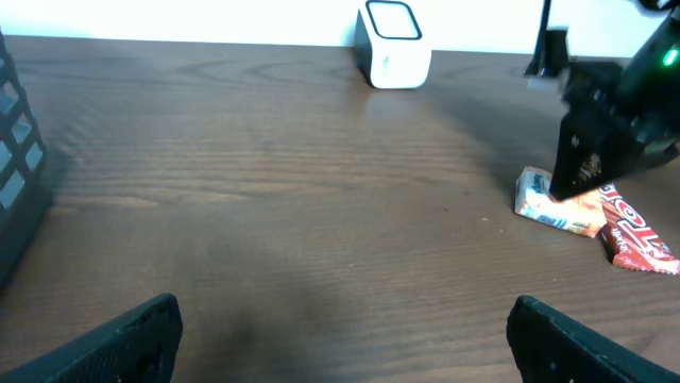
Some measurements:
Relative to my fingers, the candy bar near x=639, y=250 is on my right.
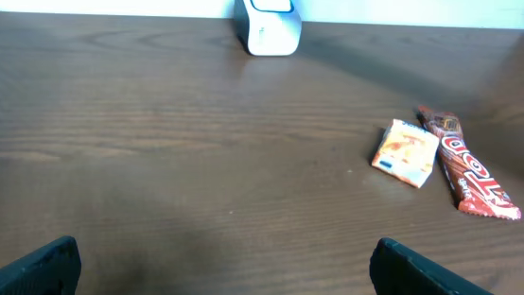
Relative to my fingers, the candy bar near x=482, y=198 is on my right.
